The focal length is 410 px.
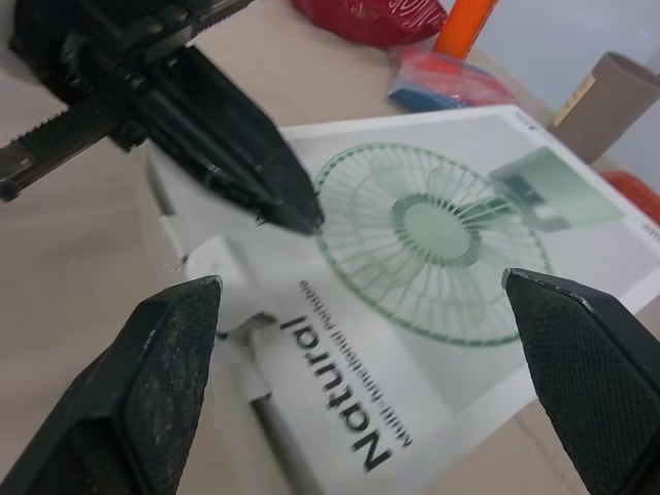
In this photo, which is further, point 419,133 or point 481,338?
point 419,133

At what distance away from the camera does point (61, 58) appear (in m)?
0.124

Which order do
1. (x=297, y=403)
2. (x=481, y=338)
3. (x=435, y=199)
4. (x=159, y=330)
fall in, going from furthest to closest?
(x=435, y=199)
(x=481, y=338)
(x=297, y=403)
(x=159, y=330)

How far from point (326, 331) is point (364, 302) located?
1.9 centimetres

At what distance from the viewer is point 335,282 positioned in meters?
0.147

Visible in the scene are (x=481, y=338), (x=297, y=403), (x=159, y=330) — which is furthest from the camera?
(x=481, y=338)

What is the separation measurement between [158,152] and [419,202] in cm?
11.2

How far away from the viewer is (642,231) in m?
0.222

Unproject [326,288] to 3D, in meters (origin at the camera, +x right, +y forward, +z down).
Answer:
(-0.001, 0.144, 0.013)

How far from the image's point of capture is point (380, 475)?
10.8cm

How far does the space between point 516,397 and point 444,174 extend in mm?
113

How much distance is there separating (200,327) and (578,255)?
0.181 meters

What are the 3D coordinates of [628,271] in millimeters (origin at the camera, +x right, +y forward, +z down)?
(145, 197, 9)

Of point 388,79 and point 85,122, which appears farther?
point 388,79

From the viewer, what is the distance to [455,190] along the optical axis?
0.660ft

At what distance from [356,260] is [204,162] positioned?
6.5 cm

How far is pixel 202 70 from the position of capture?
5.46 inches

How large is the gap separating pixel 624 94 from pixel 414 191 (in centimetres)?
34.2

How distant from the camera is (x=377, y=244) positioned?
16.5 centimetres

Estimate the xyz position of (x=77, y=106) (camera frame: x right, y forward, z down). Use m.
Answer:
(-0.082, 0.134, -0.048)

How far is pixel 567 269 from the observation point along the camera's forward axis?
0.610 ft

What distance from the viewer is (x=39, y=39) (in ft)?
0.394

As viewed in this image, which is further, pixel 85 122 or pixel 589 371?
pixel 85 122
